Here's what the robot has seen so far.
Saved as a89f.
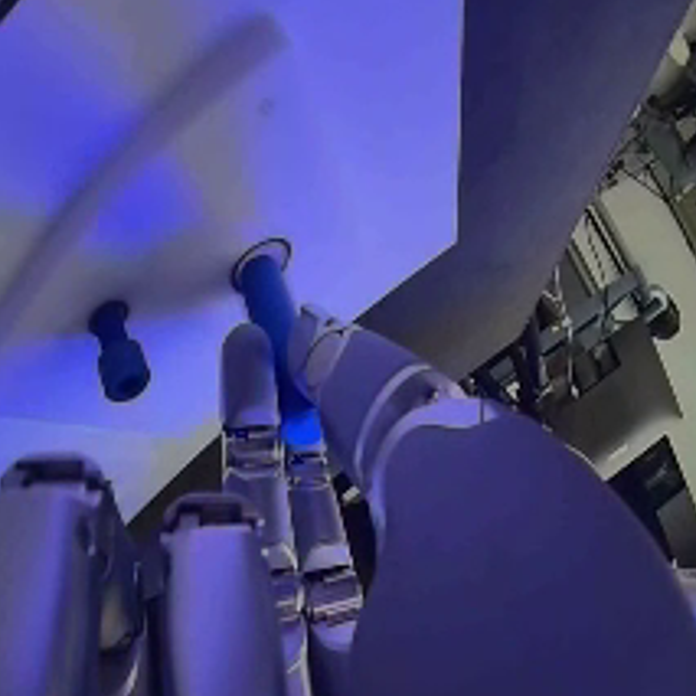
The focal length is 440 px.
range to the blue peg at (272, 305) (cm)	13.9
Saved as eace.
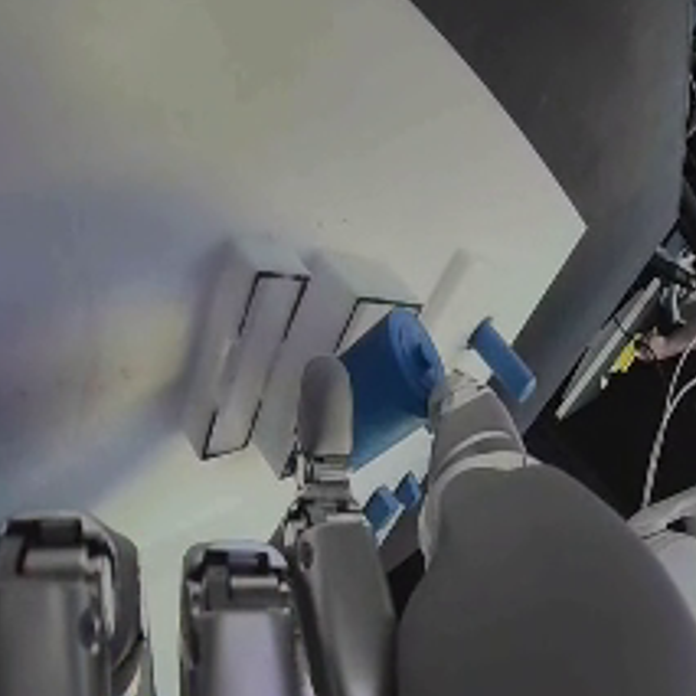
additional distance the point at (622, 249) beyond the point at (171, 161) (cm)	34.7
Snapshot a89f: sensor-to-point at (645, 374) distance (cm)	131.5
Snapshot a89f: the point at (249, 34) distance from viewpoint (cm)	9.1
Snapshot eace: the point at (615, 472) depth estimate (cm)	224.0
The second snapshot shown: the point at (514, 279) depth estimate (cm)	26.3
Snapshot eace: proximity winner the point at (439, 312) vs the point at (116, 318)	point at (116, 318)
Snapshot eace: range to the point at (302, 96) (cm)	10.6
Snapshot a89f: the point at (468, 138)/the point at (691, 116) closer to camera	point at (468, 138)
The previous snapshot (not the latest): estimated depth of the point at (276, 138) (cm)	11.7
